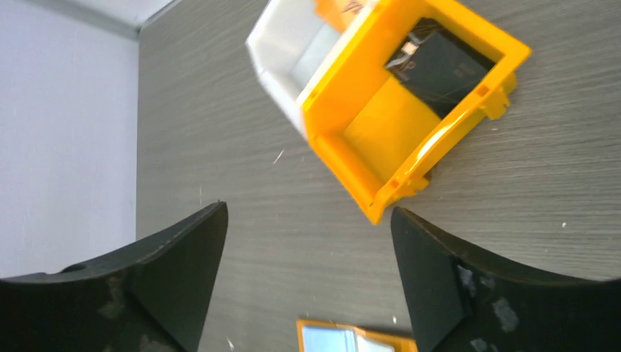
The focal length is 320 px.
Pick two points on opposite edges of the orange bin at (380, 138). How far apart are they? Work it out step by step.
Actual size: about 18.3 cm
Edge pixels: (325, 163), (481, 17)
Apparent size = sqrt((481 - 325)^2 + (163 - 17)^2) = 214 px
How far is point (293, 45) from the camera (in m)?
0.389
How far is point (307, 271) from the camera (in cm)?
39.0
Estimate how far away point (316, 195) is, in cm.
38.9
